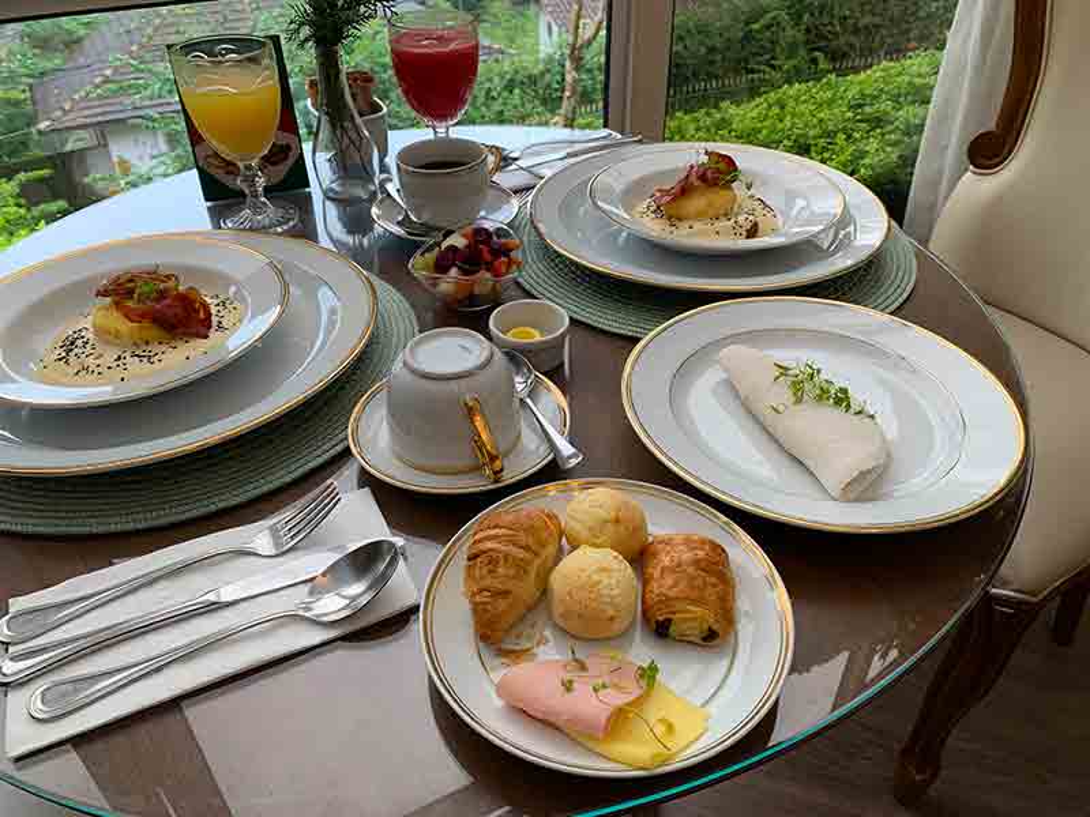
Q: Before I go further, how long is the large white serving plate at (859, 354)?
A) 28 cm
B) 20 cm
A: A) 28 cm
Q: how long the green woven placemat at (666, 305) is?
A) 62 cm
B) 32 cm
A: B) 32 cm
Q: Could you tell me how long the shallow white bowl at (756, 166) is in the real world?
A) 46 cm
B) 23 cm
C) 11 cm
D) 92 cm
A: B) 23 cm
Q: How much is the width of the dessert plate with pastries at (606, 629)?
A) 22 cm
B) 8 cm
C) 5 cm
D) 13 cm
A: A) 22 cm
Q: Can u tell how long the cup saucer at (453, 484) is
A) 21 cm
B) 15 cm
C) 31 cm
A: B) 15 cm
Q: Please compare the dessert plate with pastries at (606, 629) and the green woven placemat at (666, 305) and say which is nearer to the camera.
A) the dessert plate with pastries
B) the green woven placemat
A: A) the dessert plate with pastries
